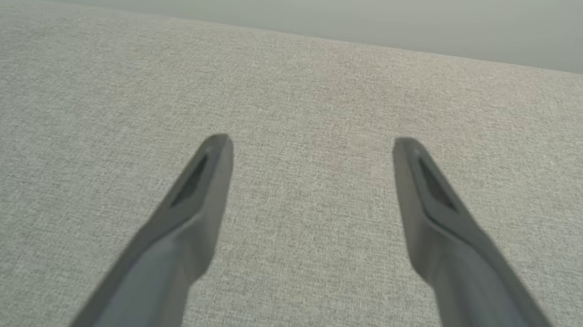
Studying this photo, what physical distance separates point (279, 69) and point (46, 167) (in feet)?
0.647

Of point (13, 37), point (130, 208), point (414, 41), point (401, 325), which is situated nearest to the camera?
point (401, 325)

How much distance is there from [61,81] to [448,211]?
1.142ft

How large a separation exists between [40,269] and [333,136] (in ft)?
0.644

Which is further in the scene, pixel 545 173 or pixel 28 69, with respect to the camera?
pixel 28 69

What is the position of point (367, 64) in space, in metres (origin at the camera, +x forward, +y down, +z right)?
(0.409, -0.094, 0.072)

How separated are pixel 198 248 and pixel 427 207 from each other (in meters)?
0.045

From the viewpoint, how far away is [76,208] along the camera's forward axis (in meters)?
0.265

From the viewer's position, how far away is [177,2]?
681 millimetres

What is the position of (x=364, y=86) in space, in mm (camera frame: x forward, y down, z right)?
(372, -66, 63)

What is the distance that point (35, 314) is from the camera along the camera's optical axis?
224 millimetres

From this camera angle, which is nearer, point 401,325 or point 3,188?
point 401,325

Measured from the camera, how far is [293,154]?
0.304 m

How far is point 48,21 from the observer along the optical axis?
43.3cm

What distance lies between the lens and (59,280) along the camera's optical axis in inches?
9.28

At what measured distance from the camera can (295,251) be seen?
0.252 meters

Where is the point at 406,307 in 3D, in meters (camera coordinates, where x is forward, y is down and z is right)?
(0.235, 0.073, 0.059)

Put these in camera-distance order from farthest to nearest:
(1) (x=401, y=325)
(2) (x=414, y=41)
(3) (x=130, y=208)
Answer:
(2) (x=414, y=41), (3) (x=130, y=208), (1) (x=401, y=325)

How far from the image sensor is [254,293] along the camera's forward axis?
236 millimetres

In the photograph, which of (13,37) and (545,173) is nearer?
(545,173)

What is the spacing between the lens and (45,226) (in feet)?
0.839

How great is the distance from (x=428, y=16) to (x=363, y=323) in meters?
0.487

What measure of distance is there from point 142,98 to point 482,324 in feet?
1.036
